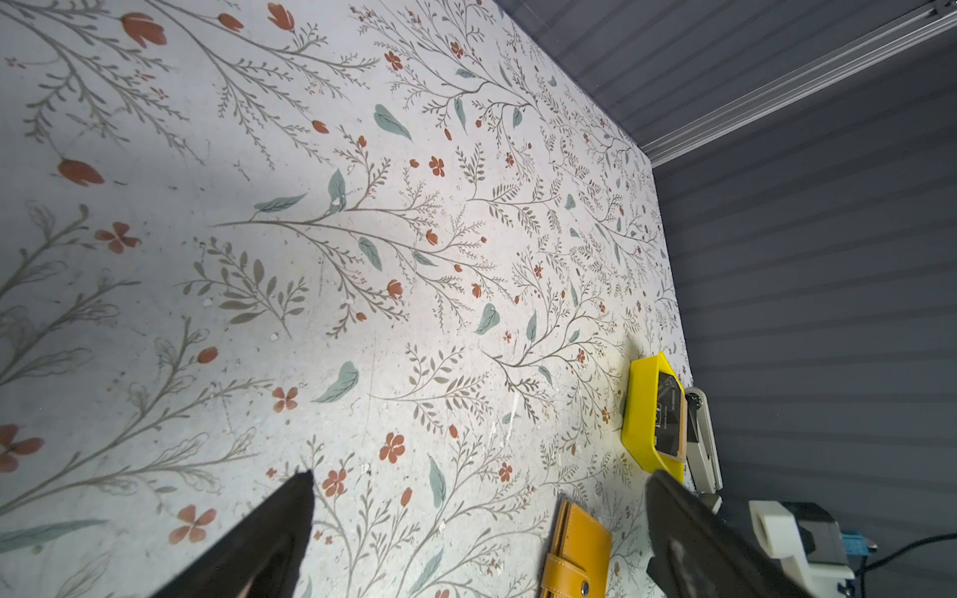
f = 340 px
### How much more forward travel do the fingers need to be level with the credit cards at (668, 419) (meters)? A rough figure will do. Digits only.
0.24

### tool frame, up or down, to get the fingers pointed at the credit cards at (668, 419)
down

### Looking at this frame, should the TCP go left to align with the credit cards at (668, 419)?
no

